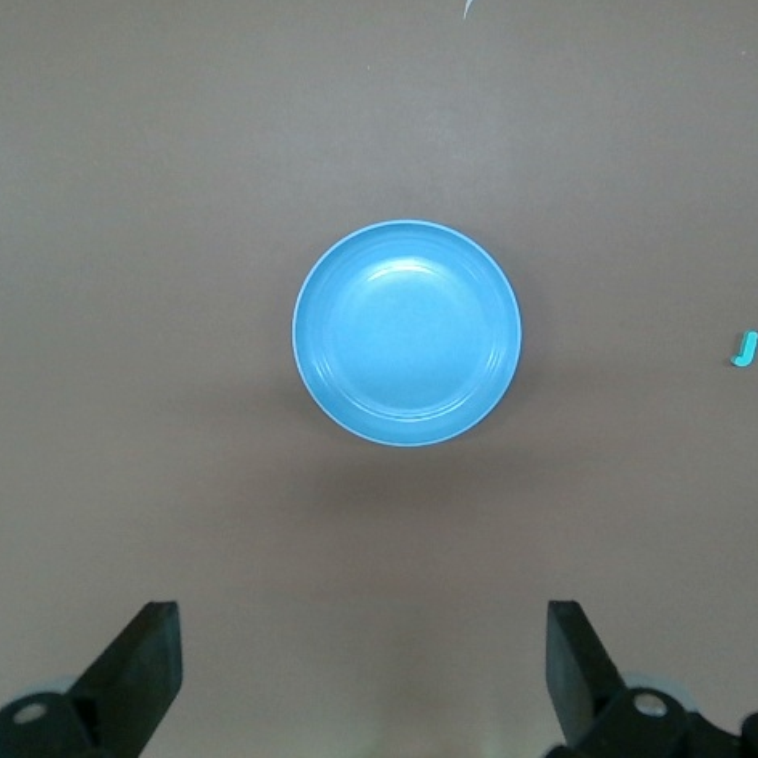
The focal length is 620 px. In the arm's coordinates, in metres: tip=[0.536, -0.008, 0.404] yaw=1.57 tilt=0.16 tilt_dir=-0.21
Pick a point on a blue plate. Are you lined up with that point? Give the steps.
Blue plate: at (405, 320)
Going straight down, the gripper lands at: (407, 341)
Offset right in the picture ~ -0.001 m
Offset up in the picture ~ 0.019 m
Picture right, in the arm's axes = (cos(yaw), sin(yaw)) = (cos(1.57), sin(1.57)) = (0.001, 1.000)
Picture up, in the arm's axes = (-sin(yaw), cos(yaw)) = (-1.000, 0.001)
Move = offset right * picture right + offset up * picture up = -0.001 * (0.001, 1.000) + 0.019 * (-1.000, 0.001) = (-0.019, -0.001) m
Goal = tip + move = (0.536, -0.008) + (-0.019, -0.001) = (0.517, -0.009) m
Length of the move = sqrt((-0.019)**2 + (-0.001)**2) = 0.019 m
Lined up (within 0.02 m)? 0.019 < 0.02, so yes
